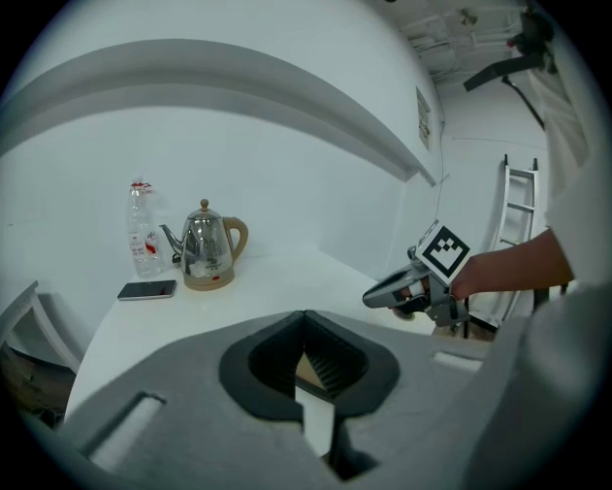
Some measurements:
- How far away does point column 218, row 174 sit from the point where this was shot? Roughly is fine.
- Depth: 18 inches.
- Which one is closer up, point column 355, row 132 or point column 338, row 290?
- Going with point column 338, row 290.
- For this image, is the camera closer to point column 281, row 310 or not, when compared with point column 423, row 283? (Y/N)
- N
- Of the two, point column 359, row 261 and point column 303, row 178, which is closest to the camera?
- Point column 303, row 178 is nearer.
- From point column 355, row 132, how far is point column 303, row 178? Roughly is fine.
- Looks like 18 inches.
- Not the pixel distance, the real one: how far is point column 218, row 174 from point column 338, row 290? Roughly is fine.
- The distance is about 23 inches.
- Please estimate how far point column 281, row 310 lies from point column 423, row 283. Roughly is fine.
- The distance is about 12 inches.
